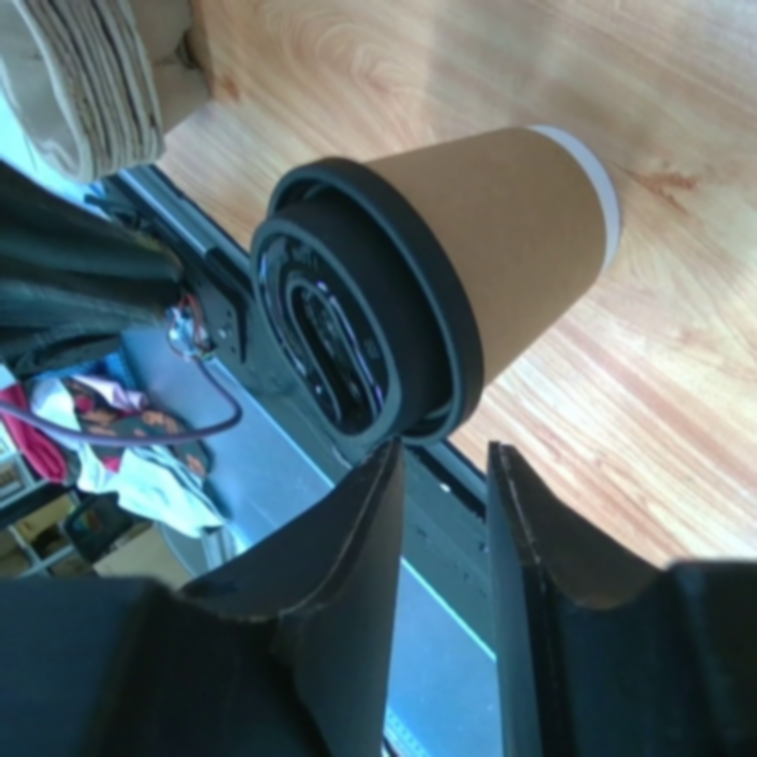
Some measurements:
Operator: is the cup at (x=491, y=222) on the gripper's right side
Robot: Yes
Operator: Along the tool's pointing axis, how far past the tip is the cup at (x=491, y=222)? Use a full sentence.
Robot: The forward offset of the cup at (x=491, y=222) from the gripper's fingertips along the approach axis is 6.6cm.
